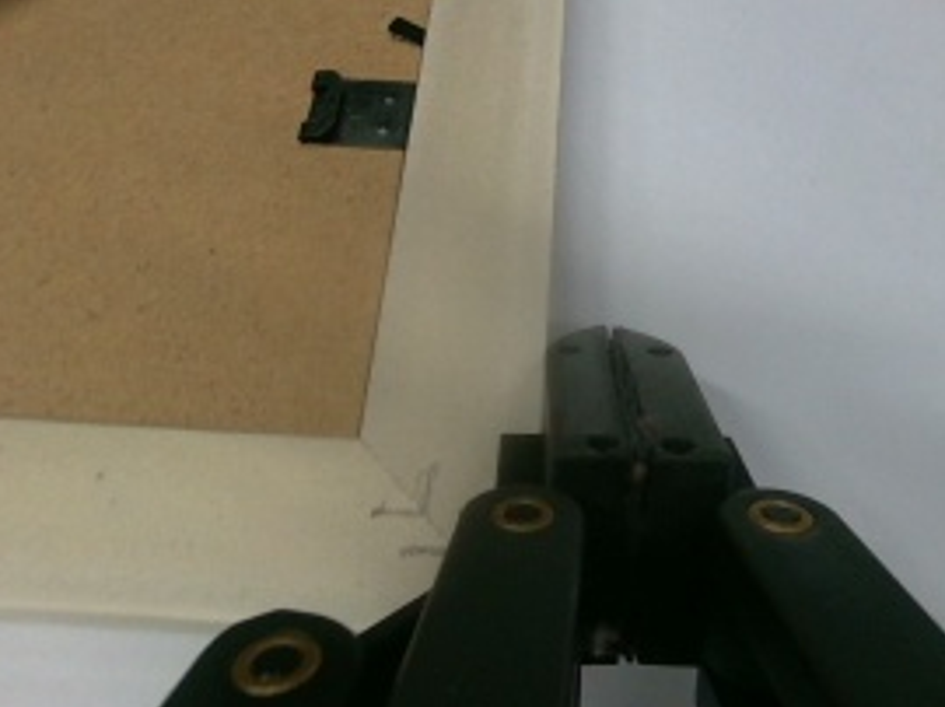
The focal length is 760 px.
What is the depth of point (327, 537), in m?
0.095
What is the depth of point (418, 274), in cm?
11.7
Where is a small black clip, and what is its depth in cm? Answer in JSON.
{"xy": [358, 110], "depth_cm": 14.2}
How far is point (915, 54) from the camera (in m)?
0.155
